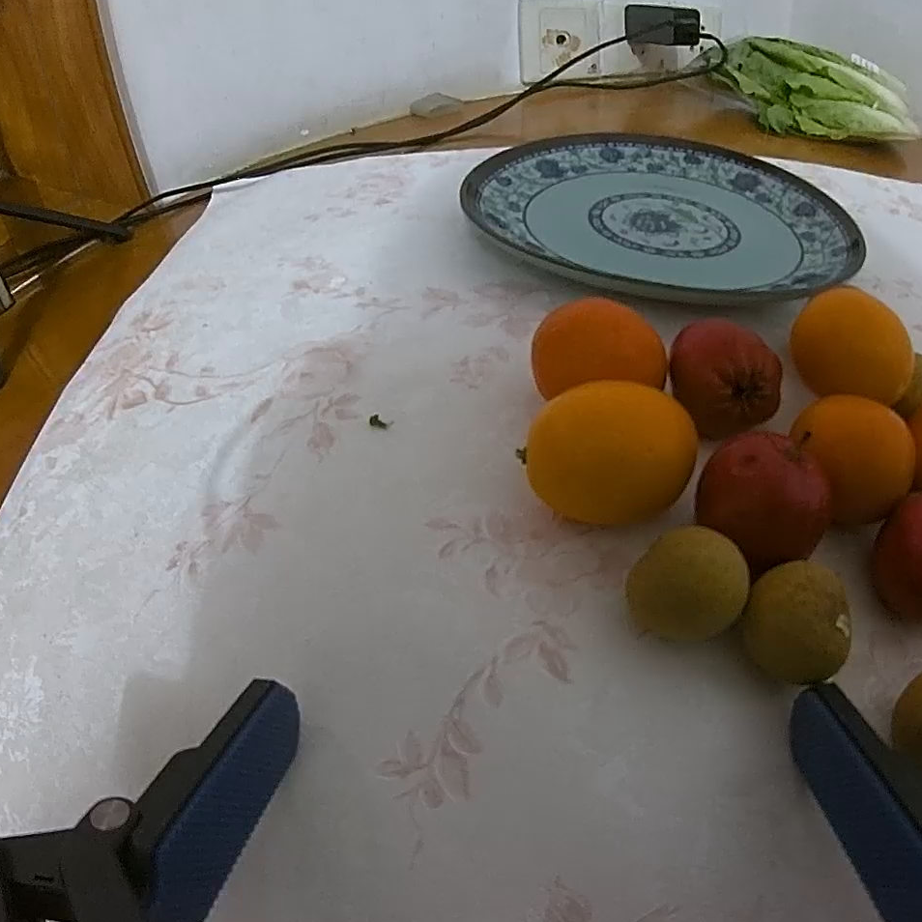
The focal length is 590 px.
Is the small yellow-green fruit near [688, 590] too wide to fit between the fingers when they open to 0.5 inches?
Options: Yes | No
Yes
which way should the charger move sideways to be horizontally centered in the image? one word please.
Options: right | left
left
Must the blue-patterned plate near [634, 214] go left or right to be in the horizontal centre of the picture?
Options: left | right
left
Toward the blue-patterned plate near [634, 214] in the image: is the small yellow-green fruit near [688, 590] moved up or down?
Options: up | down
up
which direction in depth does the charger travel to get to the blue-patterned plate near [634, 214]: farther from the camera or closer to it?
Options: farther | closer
closer
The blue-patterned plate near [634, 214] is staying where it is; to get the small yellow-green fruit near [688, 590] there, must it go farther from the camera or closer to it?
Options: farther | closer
farther
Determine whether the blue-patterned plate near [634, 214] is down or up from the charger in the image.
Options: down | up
down
